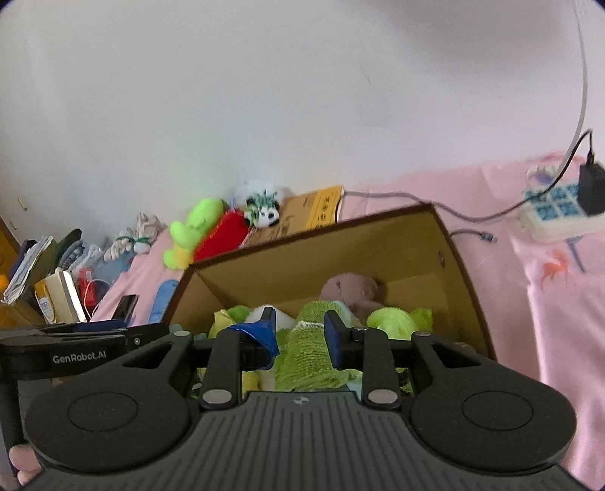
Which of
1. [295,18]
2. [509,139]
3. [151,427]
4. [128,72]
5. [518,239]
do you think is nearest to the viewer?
[151,427]

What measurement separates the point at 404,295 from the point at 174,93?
0.589m

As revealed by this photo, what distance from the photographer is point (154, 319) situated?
1.502 feet

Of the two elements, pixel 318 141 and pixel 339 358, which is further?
pixel 318 141

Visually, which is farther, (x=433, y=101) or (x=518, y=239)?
(x=433, y=101)

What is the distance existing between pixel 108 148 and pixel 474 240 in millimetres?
894

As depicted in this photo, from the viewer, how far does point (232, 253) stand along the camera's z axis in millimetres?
353

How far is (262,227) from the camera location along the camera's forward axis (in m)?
0.562

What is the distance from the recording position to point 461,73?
359 mm

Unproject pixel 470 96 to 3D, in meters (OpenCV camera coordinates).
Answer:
(0.299, -0.267, 0.381)

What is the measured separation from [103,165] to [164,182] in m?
0.249

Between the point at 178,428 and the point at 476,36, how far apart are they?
56.4 cm

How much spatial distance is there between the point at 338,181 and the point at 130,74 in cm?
55.2

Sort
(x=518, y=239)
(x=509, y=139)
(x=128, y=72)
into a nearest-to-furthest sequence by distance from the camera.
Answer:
(x=518, y=239) → (x=509, y=139) → (x=128, y=72)

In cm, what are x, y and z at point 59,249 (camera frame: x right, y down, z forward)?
(-82.4, 0.8, 69.7)

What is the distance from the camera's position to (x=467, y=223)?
0.376 metres

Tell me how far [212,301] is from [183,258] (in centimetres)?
22.6

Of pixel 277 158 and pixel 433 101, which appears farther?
pixel 277 158

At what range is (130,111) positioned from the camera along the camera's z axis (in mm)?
544

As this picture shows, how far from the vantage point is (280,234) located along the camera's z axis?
1.746 ft

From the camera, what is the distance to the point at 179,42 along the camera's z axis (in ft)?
1.366

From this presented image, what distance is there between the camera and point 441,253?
279 mm

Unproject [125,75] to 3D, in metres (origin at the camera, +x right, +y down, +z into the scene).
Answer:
(-0.415, -0.405, 0.477)
